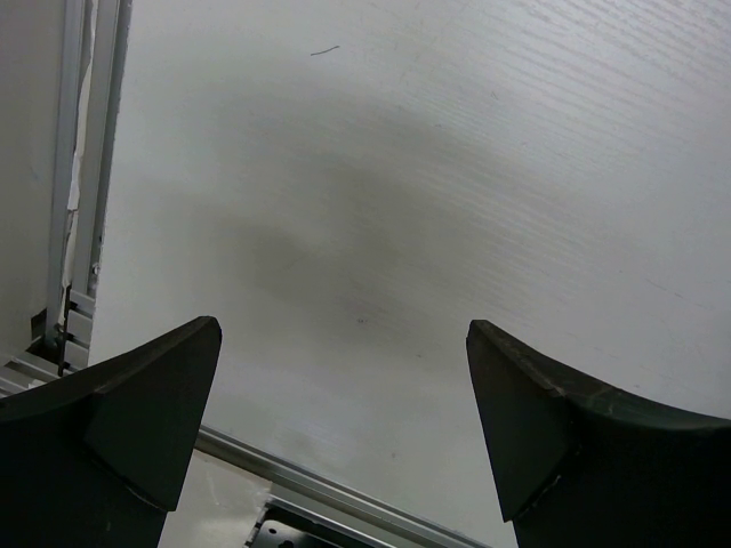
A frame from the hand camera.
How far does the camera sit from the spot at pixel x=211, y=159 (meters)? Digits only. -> 0.225
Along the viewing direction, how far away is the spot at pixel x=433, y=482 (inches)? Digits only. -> 11.9
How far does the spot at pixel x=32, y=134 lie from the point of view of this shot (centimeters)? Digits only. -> 26.6
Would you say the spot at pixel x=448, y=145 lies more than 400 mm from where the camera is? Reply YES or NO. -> NO
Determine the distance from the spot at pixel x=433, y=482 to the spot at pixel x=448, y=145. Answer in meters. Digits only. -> 0.222
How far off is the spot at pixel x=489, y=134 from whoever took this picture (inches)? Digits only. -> 7.7
